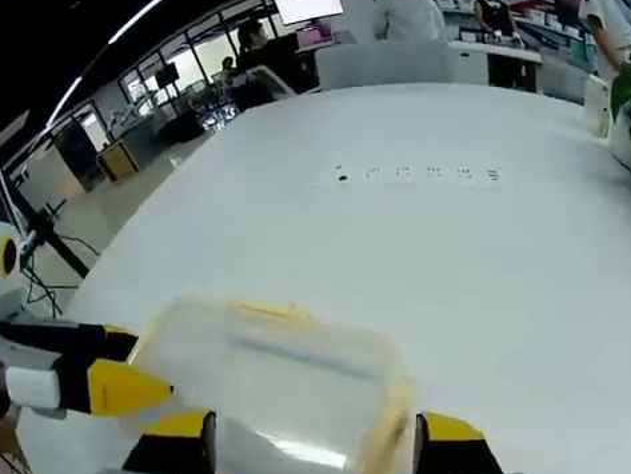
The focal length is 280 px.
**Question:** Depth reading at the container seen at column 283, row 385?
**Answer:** ~19.2 centimeters

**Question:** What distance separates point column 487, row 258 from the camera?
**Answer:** ~23.0 centimeters

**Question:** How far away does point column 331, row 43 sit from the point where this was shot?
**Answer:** ~232.6 centimeters

